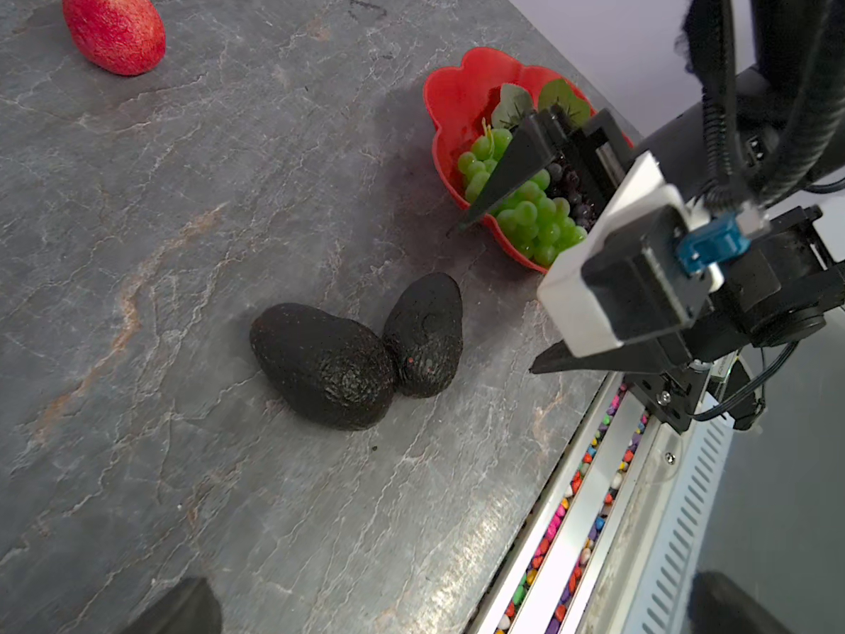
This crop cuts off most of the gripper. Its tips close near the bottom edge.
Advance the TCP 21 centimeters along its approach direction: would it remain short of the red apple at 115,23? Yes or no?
Yes.
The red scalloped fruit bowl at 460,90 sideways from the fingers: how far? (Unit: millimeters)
Best guess: 25 millimeters right.
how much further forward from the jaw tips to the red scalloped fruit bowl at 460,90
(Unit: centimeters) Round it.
43 centimeters more.
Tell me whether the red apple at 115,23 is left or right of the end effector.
Left for the red apple at 115,23.
